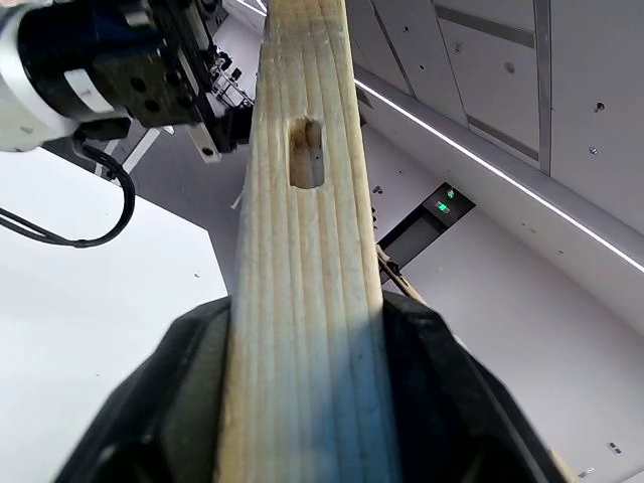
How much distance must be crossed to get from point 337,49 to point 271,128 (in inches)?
1.90

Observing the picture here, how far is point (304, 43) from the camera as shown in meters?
0.124

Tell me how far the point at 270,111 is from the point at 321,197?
0.041 m

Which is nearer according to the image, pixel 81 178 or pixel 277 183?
pixel 277 183

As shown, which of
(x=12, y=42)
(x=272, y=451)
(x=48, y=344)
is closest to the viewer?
(x=272, y=451)

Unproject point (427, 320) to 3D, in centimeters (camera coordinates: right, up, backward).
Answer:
(2.4, -1.3, -6.9)

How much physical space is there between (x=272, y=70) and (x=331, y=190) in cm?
6.0

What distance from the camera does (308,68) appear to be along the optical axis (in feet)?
0.384

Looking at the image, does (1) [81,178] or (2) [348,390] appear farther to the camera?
(1) [81,178]

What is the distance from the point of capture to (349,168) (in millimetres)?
98

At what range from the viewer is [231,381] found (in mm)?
73

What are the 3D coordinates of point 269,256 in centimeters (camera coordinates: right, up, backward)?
(-1.4, 0.2, -8.6)

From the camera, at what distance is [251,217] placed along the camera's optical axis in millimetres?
91

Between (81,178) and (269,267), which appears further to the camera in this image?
(81,178)

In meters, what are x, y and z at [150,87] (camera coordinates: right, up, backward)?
(-0.089, 0.093, -0.161)

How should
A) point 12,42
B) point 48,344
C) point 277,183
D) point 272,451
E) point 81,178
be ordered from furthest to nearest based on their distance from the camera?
point 81,178, point 48,344, point 12,42, point 277,183, point 272,451

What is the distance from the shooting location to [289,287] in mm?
82

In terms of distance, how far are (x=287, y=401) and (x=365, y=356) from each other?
21 millimetres

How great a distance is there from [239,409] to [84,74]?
0.619 ft

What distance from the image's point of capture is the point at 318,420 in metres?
0.070

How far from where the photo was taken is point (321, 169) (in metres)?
0.102

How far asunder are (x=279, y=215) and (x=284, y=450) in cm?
6.0

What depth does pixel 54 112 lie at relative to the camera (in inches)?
6.75
